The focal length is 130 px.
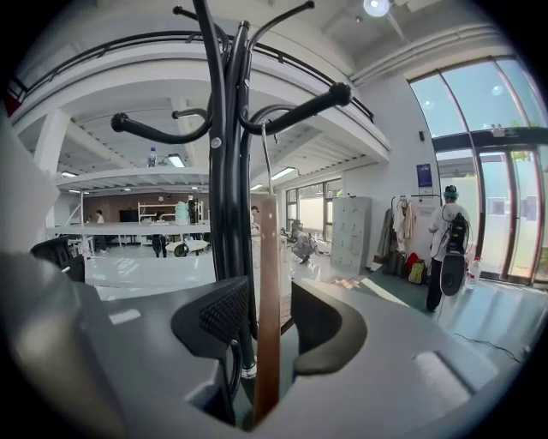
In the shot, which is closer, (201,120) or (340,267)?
(201,120)

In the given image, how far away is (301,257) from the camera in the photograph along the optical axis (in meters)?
3.302

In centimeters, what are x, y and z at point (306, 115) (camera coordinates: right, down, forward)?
(3.2, -9.4, 10.2)

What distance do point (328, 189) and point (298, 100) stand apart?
3.278 m

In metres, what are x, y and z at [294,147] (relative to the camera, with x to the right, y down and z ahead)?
(0.411, -1.278, 2.275)

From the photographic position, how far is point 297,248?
3329 millimetres

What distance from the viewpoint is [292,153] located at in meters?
2.410

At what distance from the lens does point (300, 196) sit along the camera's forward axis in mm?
4950

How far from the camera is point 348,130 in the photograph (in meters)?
1.445

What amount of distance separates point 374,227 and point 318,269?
5.608 ft

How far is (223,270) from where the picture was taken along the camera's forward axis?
0.479 ft

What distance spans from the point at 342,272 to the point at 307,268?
864 mm

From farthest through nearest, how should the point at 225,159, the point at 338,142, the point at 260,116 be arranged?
the point at 338,142
the point at 260,116
the point at 225,159

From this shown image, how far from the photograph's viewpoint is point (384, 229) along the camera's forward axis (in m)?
2.230

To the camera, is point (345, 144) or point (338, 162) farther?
point (338, 162)

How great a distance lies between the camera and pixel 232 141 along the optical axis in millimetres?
134

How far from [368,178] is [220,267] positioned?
140.97 inches

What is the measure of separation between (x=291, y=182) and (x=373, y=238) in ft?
11.341

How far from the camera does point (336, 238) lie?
3.098 meters

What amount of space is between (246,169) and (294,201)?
16.319ft

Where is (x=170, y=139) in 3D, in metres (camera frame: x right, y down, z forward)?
(-0.121, -0.090, 0.116)

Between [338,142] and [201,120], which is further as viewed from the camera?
[338,142]

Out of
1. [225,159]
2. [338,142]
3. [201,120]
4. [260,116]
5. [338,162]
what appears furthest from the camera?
[338,162]
